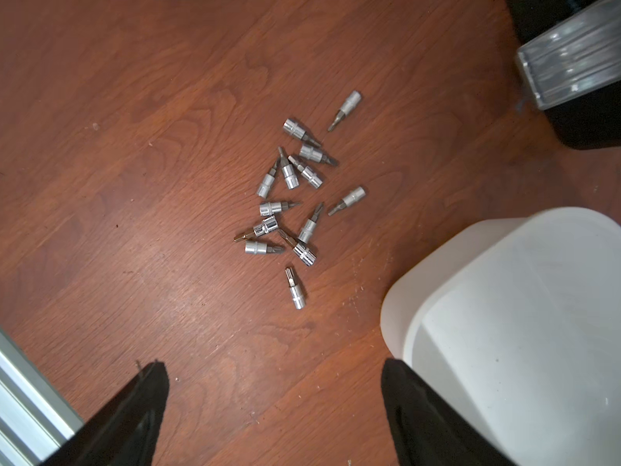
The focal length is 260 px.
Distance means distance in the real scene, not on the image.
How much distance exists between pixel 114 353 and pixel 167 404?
63 mm

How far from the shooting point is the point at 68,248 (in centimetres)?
19.0

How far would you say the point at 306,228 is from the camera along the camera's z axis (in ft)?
0.715

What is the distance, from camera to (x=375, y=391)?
0.828 ft

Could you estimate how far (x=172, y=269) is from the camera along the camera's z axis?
0.207 meters

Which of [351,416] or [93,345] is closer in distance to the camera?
[93,345]

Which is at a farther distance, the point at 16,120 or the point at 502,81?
the point at 502,81

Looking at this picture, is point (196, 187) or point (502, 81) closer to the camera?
point (196, 187)

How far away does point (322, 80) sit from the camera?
214 mm

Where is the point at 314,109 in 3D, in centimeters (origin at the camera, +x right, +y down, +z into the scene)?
(0.2, -9.4, 21.5)

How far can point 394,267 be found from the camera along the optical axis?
9.50 inches

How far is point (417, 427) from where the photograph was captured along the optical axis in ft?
0.262

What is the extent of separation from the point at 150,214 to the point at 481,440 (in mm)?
225

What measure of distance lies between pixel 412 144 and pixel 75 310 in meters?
0.314

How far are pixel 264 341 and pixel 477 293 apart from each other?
19.6 cm

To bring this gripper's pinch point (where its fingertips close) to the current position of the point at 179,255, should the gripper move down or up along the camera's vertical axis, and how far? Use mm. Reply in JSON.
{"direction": "up", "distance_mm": 32}

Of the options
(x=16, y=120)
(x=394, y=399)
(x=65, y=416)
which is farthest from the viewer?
(x=65, y=416)

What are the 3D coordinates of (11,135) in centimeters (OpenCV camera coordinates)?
(-23.5, -7.1, 17.4)

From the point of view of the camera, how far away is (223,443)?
0.232 meters

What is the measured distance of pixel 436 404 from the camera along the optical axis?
7.7 cm

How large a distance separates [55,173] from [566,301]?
434 mm

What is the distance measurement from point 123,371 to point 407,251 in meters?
0.267

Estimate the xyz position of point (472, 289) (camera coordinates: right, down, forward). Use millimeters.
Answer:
(142, 47, 256)

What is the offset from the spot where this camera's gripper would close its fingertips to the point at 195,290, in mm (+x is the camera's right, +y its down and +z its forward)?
(-87, -3, 118)

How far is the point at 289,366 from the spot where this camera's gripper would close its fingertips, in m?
0.154

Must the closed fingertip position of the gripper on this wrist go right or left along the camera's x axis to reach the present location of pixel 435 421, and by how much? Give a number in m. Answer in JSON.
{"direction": "right", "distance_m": 0.045}

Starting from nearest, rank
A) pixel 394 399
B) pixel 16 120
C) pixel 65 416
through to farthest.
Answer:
1. pixel 394 399
2. pixel 16 120
3. pixel 65 416
